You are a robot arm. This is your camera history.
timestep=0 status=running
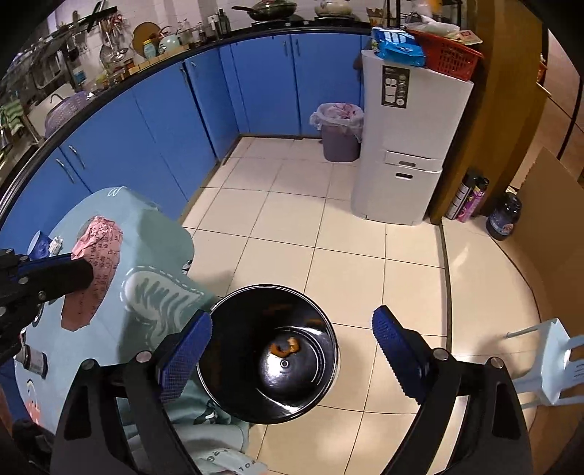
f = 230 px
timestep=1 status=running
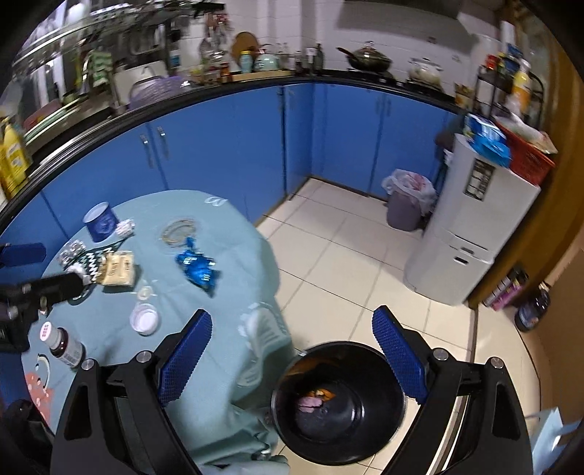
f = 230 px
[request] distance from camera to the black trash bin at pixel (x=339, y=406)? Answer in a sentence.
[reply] The range from the camera to the black trash bin at pixel (x=339, y=406) is 464 mm.
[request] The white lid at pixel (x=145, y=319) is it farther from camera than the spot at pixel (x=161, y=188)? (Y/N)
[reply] N.
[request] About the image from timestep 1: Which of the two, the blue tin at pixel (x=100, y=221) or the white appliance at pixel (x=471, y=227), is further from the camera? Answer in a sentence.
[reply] Measured from the camera, the farther of the blue tin at pixel (x=100, y=221) and the white appliance at pixel (x=471, y=227) is the white appliance.
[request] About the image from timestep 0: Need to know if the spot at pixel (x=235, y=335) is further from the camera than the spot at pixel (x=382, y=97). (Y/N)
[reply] N.
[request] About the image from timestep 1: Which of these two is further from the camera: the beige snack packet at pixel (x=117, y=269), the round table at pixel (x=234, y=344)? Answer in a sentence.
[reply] In terms of distance to the camera, between the beige snack packet at pixel (x=117, y=269) and the round table at pixel (x=234, y=344) the larger belongs to the beige snack packet.
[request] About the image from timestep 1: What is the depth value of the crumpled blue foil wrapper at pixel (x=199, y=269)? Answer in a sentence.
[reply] The crumpled blue foil wrapper at pixel (x=199, y=269) has a depth from the camera of 260 mm.
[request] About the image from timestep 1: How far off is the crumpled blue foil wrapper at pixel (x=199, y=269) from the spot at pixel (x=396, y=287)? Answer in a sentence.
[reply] The real-world distance between the spot at pixel (x=396, y=287) and the crumpled blue foil wrapper at pixel (x=199, y=269) is approximately 952 mm.
